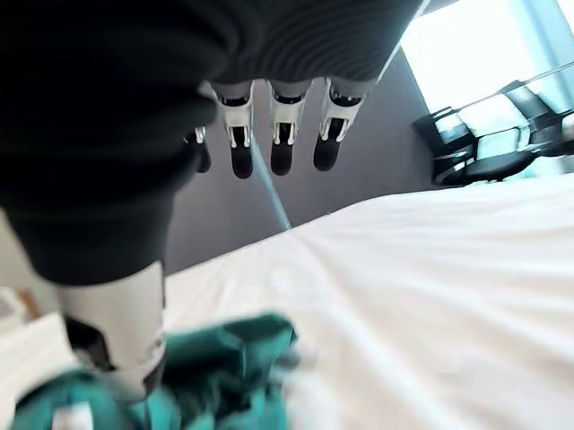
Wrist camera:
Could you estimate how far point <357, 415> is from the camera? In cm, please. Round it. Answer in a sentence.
The camera is 16 cm from point <357, 415>.
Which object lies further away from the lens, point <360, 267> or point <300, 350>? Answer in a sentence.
Point <360, 267> is the more distant one.
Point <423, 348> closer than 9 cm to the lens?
Nope
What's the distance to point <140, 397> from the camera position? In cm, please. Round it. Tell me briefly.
Somewhere near 9 cm.
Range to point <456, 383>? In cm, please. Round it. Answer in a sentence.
The depth is 16 cm.
